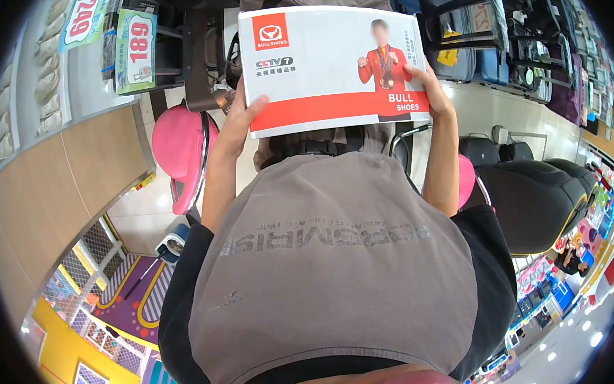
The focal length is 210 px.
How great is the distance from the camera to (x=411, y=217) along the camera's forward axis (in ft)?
0.718

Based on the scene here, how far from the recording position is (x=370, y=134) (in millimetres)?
421

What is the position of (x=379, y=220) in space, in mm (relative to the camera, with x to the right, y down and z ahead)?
(81, 32, 228)

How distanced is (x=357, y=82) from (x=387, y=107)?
0.232ft

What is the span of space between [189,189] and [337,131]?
1.850 feet

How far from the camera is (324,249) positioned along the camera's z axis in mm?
194

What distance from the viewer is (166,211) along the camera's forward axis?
6.626 ft

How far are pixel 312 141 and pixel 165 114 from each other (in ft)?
2.703

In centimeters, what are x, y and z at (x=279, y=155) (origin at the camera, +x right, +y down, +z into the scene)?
(-4.9, -6.5, 37.7)

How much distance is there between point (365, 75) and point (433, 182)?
245mm

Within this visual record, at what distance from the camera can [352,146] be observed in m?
0.377

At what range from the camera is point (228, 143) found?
30.0 cm

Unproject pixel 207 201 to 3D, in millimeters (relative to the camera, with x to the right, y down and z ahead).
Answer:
(-174, 17, 344)

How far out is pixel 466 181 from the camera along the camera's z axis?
1.011 m

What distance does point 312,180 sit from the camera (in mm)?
280

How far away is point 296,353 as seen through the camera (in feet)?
0.399

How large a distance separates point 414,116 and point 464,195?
1063mm
